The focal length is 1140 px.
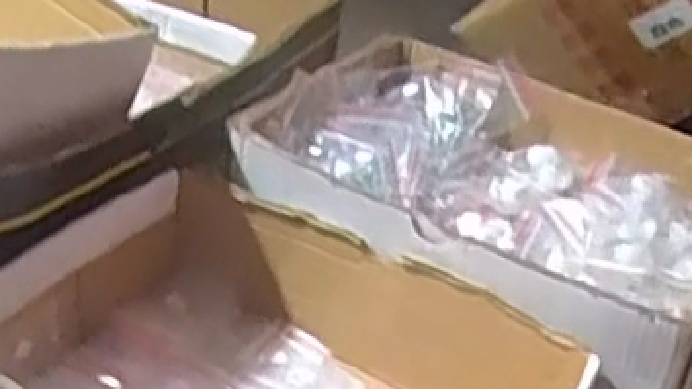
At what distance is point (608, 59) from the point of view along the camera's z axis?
0.705 meters

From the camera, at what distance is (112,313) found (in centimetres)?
56.3

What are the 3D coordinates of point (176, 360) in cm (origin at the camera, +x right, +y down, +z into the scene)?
(-8.1, 7.9, 54.5)

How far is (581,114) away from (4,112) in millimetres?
315

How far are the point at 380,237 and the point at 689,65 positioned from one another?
0.257m

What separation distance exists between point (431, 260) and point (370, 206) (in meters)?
0.039

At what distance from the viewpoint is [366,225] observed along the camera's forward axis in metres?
0.544

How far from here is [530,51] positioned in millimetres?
729

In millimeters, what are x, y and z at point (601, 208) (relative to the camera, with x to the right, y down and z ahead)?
(131, 7, 590)

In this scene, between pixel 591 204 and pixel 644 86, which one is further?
pixel 644 86

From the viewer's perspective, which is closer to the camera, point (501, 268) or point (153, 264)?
point (501, 268)

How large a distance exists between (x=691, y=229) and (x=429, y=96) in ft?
0.537

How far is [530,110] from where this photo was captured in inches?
26.15

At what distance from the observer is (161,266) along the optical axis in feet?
1.899

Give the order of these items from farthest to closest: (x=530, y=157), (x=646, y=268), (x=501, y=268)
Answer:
(x=530, y=157), (x=646, y=268), (x=501, y=268)

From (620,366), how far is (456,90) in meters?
0.222

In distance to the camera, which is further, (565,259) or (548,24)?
(548,24)

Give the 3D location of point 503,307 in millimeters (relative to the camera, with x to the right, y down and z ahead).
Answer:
(71, 51, 515)

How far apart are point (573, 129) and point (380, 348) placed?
0.614 feet

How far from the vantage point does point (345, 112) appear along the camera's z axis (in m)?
0.631

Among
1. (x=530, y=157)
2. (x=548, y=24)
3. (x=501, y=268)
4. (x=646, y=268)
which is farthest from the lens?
(x=548, y=24)

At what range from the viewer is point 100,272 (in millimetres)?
565

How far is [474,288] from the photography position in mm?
522
